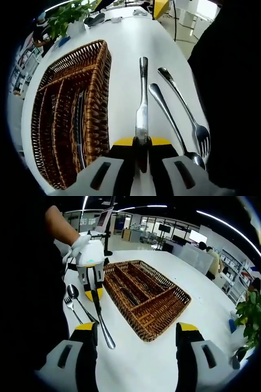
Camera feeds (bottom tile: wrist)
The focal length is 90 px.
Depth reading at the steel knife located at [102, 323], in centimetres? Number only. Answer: 21.9
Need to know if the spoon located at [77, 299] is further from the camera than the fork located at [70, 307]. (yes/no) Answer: Yes
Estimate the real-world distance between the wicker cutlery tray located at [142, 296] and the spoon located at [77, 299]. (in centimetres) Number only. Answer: 23.4
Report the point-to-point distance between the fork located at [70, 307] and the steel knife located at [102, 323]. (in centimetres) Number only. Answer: 12.3
